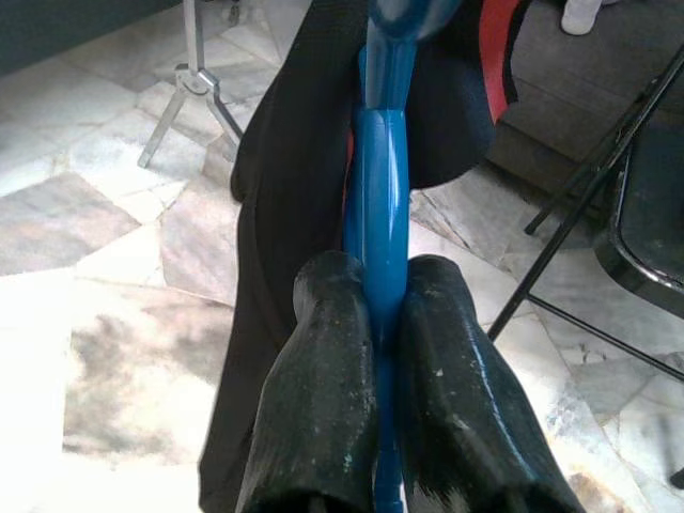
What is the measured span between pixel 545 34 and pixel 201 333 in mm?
891

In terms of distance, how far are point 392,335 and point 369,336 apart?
1.2 centimetres

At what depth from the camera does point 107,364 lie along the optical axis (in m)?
0.744

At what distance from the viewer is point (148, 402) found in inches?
28.30

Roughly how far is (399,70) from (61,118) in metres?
1.254

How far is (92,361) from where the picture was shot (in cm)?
74.3

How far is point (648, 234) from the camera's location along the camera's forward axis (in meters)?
0.548

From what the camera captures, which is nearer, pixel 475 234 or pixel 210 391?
pixel 210 391

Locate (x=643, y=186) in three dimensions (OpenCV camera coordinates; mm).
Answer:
(430, -105, 604)

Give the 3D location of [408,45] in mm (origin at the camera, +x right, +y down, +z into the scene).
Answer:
(11, -37, 72)

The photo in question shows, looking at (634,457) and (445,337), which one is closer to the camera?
(445,337)

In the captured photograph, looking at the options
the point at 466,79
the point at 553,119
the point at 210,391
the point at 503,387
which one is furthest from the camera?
the point at 553,119

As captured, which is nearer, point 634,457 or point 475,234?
point 634,457

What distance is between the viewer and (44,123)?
103.9 cm

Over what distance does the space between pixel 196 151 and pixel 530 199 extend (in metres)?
0.868

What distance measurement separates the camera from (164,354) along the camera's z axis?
2.522ft

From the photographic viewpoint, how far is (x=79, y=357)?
0.744m

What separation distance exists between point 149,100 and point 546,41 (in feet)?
3.169

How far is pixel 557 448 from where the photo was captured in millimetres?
767

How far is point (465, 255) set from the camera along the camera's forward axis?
99.4 centimetres

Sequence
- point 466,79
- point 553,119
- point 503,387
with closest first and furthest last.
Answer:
point 503,387
point 466,79
point 553,119

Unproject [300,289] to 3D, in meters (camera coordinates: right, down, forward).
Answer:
(-0.008, 0.006, 0.085)
